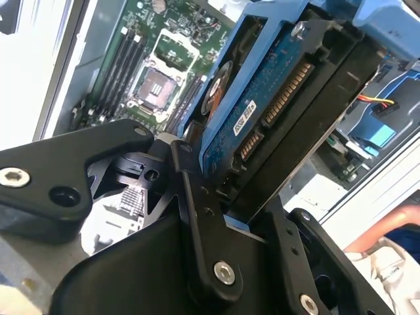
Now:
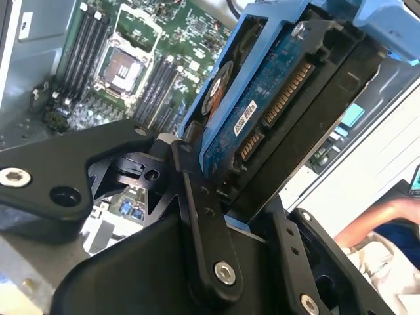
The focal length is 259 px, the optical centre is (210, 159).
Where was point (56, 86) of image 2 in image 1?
[91, 104]
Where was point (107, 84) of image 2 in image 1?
[140, 102]
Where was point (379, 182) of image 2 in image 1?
[396, 192]
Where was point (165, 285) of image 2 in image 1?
on the gripper
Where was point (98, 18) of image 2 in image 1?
[137, 40]
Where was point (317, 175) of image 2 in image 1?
[347, 191]
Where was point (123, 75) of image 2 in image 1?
[156, 93]
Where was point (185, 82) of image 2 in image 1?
hidden
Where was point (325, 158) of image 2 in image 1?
[354, 175]
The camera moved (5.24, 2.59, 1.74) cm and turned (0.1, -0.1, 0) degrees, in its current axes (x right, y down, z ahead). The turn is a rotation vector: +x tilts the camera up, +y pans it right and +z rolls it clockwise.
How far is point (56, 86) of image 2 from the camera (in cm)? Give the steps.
In image 1: (91, 104)
Lens distortion: small
Without the rotation = (91, 104) rotated by (-0.1, 0.1, 0) degrees = (92, 105)
Disparity in x = 92 - 56 = 36 px
Pixels from centre = 92 - 210 = -118 px
Depth = (focal length * move right - pixels from centre * move ahead) / disparity = (259 * 5.24 - (-118) * 1.74) / 36 = (1357.16 - (-205.32)) / 36 = 1562.48 / 36 = 43.4 cm
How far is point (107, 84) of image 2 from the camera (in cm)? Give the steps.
In image 1: (140, 102)
Lens distortion: small
Without the rotation = (140, 102) rotated by (-0.1, 0.1, 0) degrees = (141, 103)
Disparity in x = 141 - 107 = 34 px
Pixels from centre = 141 - 210 = -69 px
Depth = (focal length * move right - pixels from centre * move ahead) / disparity = (259 * 5.24 - (-69) * 1.74) / 34 = (1357.16 - (-120.06)) / 34 = 1477.22 / 34 = 43.4 cm
